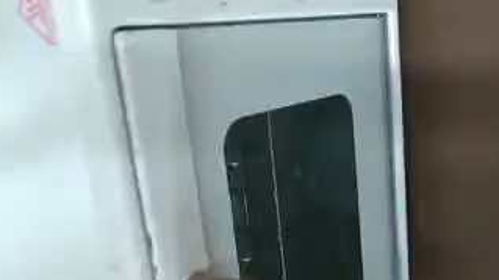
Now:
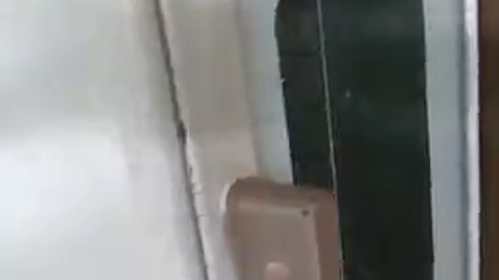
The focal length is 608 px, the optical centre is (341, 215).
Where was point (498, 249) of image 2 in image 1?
out of view
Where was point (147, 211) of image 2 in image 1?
out of view
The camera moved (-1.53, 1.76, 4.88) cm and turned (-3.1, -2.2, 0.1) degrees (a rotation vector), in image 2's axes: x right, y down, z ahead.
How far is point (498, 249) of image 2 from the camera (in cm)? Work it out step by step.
Same point in image 1: out of view, so can't triangulate
Depth by eye ≈ 32.3 cm
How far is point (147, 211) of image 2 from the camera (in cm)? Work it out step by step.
Same point in image 1: out of view, so can't triangulate
Depth by eye ≈ 14.9 cm
